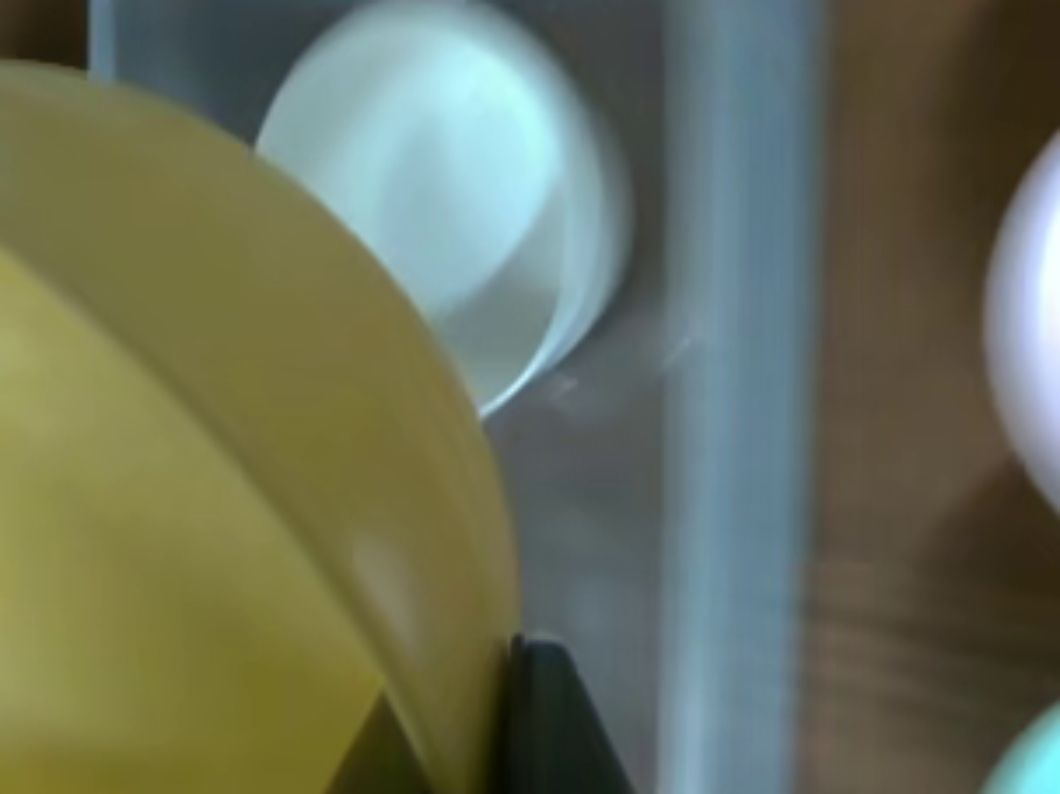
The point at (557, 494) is 0.0 cm above the table.
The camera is 30.8 cm above the table.
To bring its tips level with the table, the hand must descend 23.3 cm.
